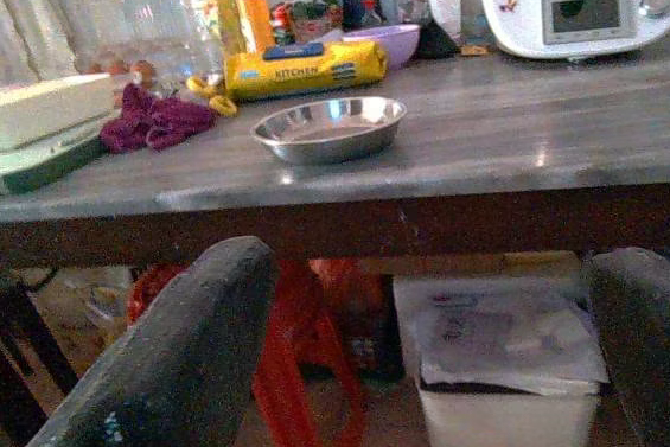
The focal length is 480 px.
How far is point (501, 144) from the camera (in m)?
0.43
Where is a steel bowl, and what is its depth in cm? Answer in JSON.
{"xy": [329, 127], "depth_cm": 52.0}
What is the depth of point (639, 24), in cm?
64.4
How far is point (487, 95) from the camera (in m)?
0.59
